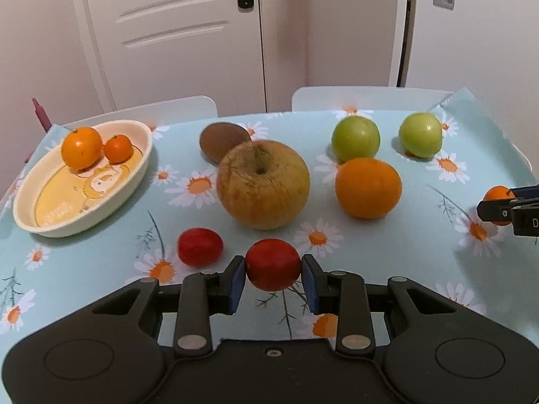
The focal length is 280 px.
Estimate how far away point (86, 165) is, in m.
0.292
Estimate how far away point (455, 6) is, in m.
0.312
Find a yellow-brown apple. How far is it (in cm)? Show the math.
Position in the image: (264, 180)
Endpoints: (216, 185), (309, 185)
Apparent size = 309 − 216 = 93 px
Actual size ≈ 7.0 cm
Distance = focal length × actual size ÷ apparent size = 280 × 7.0 ÷ 93 = 21.1 cm
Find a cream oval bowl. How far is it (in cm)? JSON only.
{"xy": [57, 200], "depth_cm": 26.3}
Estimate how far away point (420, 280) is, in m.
0.189
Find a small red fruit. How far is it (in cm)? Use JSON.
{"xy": [200, 247], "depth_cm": 19.7}
